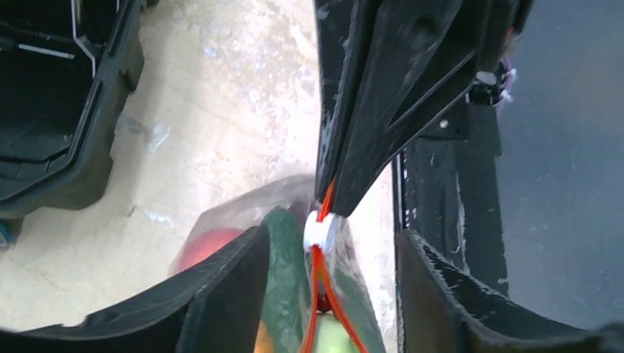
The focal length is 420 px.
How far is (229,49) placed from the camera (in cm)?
47.3

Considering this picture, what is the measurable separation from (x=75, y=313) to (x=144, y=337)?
0.36 m

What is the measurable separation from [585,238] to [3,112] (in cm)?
61.9

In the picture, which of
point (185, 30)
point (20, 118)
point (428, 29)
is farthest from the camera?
point (185, 30)

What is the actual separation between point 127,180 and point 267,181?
0.13m

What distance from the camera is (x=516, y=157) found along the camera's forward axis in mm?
478

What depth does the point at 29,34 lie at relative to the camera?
0.43 metres

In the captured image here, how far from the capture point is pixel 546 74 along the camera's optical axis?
1.730 ft

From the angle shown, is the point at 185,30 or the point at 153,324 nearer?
the point at 153,324

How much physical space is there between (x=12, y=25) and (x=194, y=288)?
18.32 inches

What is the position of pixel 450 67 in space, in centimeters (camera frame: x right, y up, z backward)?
(4.9, 3.9, -14.3)

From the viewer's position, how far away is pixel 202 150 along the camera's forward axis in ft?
1.42

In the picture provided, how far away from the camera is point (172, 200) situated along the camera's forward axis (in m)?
0.41

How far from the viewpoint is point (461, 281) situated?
0.302 ft

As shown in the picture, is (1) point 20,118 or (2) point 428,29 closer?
(2) point 428,29

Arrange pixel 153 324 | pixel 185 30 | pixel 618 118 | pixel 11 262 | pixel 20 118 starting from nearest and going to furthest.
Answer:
pixel 153 324 < pixel 11 262 < pixel 20 118 < pixel 185 30 < pixel 618 118

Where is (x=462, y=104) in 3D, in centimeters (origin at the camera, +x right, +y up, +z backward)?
(18.2, 8.7, -48.6)

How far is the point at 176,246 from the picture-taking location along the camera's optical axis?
0.40 meters

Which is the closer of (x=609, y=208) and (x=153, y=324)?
(x=153, y=324)

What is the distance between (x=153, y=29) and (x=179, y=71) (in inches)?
2.29

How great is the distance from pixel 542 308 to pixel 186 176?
0.39 metres

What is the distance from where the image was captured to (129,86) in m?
0.42

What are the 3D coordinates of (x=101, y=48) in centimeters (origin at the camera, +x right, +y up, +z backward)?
(-16.2, 9.9, -33.7)
